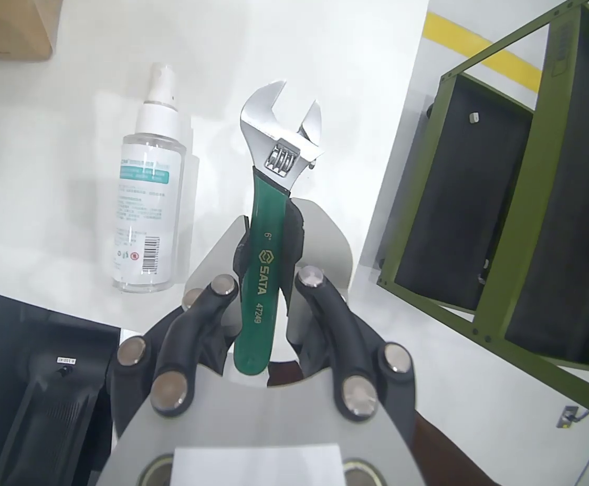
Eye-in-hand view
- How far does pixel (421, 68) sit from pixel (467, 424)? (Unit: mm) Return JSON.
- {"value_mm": 1398}
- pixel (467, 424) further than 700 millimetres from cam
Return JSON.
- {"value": true}
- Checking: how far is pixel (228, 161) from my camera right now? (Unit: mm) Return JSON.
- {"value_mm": 232}
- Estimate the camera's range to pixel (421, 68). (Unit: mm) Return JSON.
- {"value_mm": 821}
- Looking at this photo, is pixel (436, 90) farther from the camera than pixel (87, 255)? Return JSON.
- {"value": true}
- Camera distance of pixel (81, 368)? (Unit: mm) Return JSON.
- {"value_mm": 503}
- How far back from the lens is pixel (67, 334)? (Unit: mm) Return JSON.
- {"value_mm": 503}
